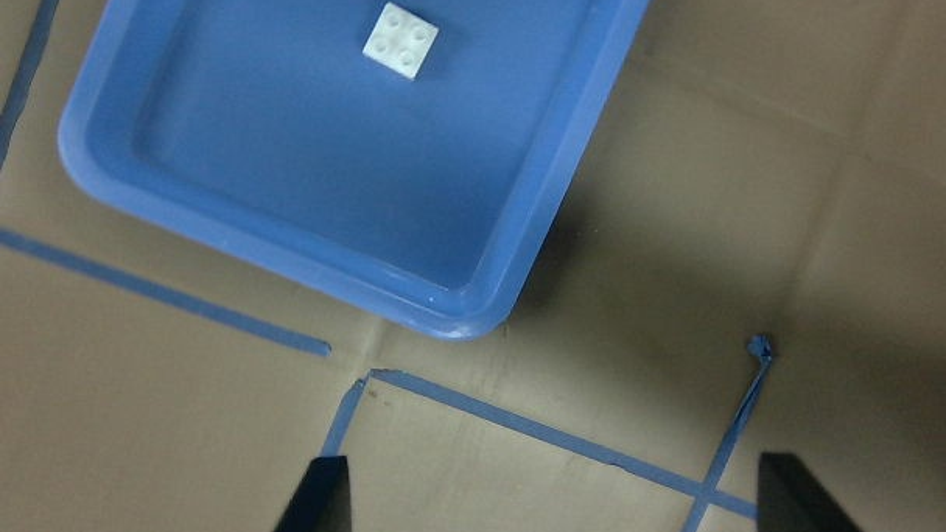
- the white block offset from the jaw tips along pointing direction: 27 cm
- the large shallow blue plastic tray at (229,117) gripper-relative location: left: 17 cm / up: 8 cm / forward: 27 cm
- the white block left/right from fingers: left: 7 cm
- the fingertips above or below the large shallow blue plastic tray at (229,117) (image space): below
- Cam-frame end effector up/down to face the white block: up
